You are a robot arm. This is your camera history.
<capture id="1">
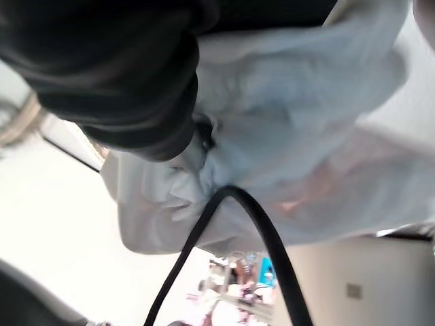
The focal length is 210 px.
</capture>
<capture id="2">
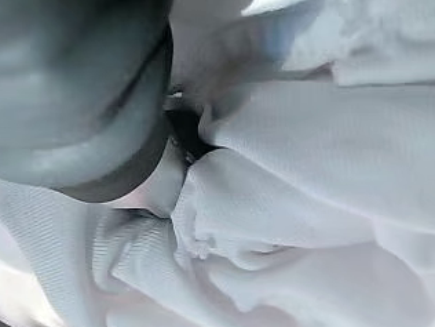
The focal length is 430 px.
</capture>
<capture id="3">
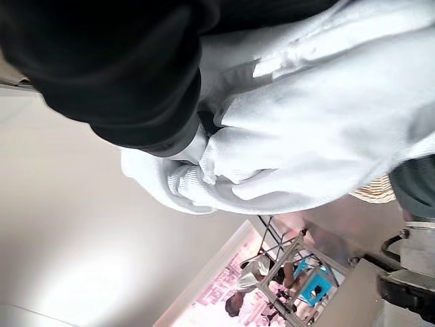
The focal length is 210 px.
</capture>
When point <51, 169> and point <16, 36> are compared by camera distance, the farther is point <51, 169>.
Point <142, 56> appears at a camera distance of 9.1 cm.
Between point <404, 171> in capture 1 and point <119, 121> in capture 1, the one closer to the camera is point <119, 121> in capture 1.
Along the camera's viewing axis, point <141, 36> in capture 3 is 8.2 cm out.
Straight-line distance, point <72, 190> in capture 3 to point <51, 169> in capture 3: 16.0 cm.
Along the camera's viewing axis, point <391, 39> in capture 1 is 11.4 cm out.
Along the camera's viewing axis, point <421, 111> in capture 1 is 15.0 cm out.
